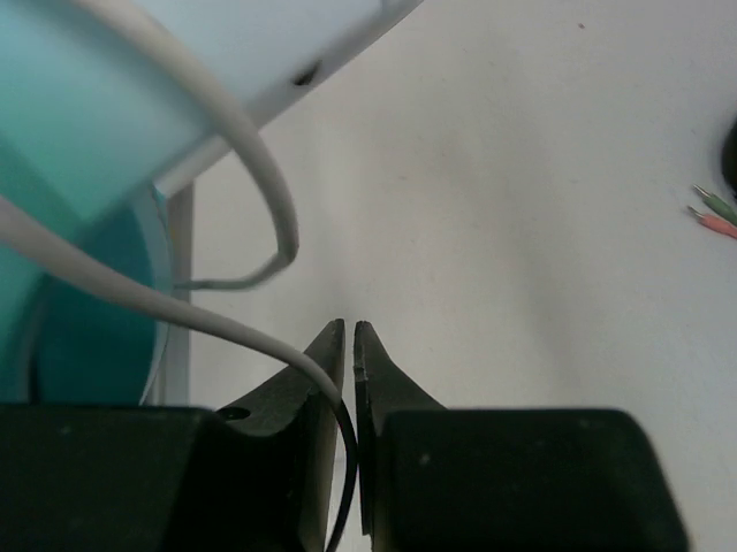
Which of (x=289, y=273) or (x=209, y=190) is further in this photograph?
(x=209, y=190)

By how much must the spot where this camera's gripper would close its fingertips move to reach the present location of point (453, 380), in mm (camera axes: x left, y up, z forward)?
(-69, -56, 189)

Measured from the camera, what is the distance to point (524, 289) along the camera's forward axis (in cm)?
35.9

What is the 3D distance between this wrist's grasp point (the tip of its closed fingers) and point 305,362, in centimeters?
4.5

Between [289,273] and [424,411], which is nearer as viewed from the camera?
[424,411]

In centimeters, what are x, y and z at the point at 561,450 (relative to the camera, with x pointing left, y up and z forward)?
(-1.4, -1.2, 3.2)

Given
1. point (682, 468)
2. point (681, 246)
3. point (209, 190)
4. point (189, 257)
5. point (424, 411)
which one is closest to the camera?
point (424, 411)

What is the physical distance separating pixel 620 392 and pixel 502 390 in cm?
8.2

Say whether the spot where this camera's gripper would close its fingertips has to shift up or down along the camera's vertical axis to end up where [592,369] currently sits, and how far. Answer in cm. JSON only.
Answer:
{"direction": "down", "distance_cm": 4.7}

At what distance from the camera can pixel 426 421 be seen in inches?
1.32

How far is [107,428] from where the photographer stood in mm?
33

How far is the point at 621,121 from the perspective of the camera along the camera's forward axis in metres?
0.411

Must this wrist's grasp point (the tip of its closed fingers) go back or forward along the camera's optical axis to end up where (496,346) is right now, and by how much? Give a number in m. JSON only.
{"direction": "forward", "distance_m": 0.194}

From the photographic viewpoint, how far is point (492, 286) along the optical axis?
363 mm

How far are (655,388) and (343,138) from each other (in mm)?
340

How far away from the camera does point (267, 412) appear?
76 millimetres

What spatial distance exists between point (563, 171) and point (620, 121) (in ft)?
0.258

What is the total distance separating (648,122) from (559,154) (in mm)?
89

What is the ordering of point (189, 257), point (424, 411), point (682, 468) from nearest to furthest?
1. point (424, 411)
2. point (682, 468)
3. point (189, 257)

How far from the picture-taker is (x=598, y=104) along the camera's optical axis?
1.386 feet

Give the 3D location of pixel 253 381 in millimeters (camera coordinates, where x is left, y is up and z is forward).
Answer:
(91, -78, 357)

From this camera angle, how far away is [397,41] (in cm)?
49.0

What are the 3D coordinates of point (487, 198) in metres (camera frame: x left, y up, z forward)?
(-0.105, 0.074, 0.397)

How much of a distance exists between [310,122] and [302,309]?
8.01 inches

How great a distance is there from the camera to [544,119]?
1.390 feet

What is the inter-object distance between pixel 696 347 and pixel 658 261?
7.1 centimetres

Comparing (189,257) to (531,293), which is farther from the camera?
(189,257)
